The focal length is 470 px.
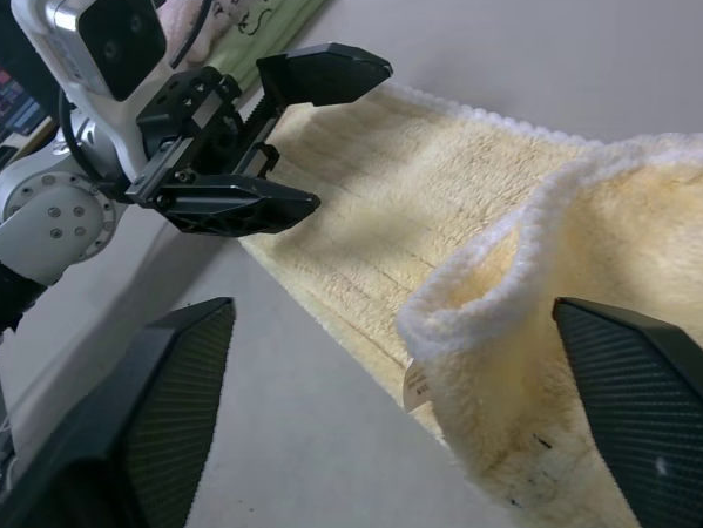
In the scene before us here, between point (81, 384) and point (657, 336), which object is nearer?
point (657, 336)

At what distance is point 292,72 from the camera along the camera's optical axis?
229 millimetres

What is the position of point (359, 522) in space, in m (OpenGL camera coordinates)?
(0.003, -0.083, -0.148)

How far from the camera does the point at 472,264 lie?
0.439ft

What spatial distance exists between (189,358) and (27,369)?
350 millimetres

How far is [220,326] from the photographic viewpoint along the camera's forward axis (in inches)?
3.67

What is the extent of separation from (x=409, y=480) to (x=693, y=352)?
10.0 cm

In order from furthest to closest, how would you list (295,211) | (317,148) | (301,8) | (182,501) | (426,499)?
(301,8), (317,148), (295,211), (426,499), (182,501)

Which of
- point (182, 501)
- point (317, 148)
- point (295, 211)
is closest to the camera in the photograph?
point (182, 501)

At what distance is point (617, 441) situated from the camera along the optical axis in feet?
0.26

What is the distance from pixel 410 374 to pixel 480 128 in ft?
0.40

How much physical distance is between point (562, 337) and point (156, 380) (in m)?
0.08

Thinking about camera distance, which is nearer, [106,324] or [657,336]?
[657,336]

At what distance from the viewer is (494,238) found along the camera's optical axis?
0.14 meters

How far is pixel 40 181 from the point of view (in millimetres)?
242

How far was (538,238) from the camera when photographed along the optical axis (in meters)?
0.11

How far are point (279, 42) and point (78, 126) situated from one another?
0.671 ft

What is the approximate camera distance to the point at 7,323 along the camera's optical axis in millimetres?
252

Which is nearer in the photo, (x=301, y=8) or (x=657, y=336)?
(x=657, y=336)

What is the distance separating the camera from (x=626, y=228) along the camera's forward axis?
125 millimetres

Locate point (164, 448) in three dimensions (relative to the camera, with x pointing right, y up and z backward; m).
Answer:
(-0.027, -0.027, -0.066)

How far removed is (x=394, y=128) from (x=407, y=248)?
0.265ft

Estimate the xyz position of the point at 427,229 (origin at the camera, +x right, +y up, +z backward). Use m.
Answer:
(0.032, 0.014, -0.192)
